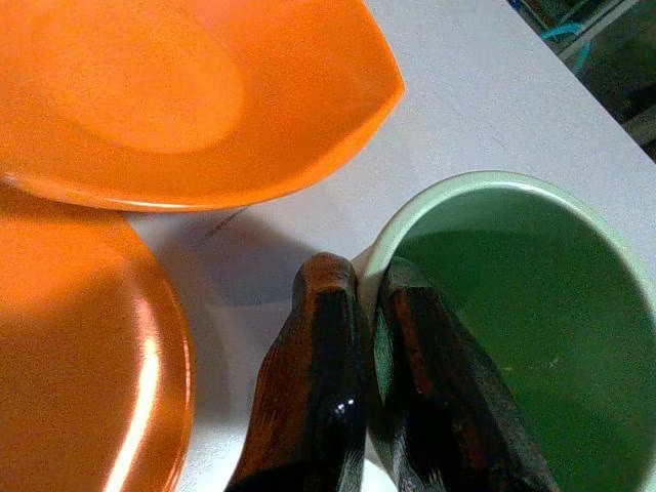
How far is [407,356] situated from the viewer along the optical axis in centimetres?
6.5

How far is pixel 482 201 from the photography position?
103mm

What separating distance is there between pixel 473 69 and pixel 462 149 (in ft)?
0.29

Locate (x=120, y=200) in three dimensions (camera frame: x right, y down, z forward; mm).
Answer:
(-54, -10, 108)

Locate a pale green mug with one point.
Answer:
(513, 338)

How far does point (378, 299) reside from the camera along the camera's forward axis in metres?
0.08

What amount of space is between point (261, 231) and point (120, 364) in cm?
7.3

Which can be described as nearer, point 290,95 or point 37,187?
point 37,187

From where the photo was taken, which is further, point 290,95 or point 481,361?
point 290,95

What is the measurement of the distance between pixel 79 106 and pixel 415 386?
0.17m

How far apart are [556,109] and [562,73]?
0.06 meters

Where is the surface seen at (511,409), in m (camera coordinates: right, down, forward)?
(0.027, 0.025, 0.060)

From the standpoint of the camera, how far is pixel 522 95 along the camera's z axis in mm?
330

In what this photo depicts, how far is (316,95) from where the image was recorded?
0.605ft

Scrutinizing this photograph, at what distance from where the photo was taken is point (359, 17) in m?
0.18

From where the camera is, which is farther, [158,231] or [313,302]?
[158,231]

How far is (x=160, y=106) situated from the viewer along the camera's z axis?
17.8 cm

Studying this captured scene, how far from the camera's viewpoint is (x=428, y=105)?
0.27 metres
